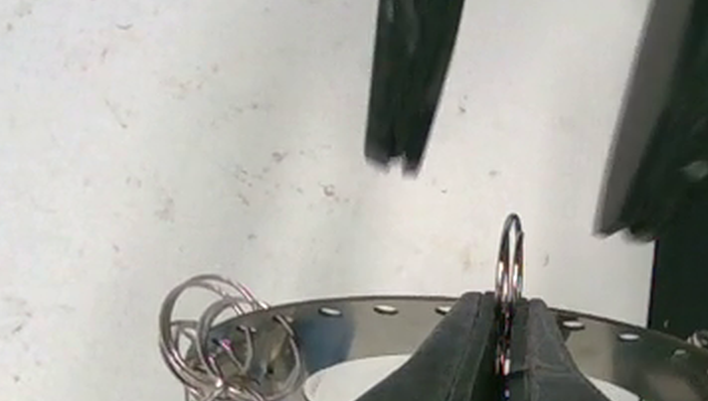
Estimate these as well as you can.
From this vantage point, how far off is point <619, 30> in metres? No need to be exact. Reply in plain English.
Depth: 0.51 m.
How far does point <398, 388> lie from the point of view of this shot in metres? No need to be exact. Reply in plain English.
Maybe 0.10 m.
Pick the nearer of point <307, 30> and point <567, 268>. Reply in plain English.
It's point <567, 268>.
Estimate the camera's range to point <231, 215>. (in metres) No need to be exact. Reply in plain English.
Close to 0.46 m.
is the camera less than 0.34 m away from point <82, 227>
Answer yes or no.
No
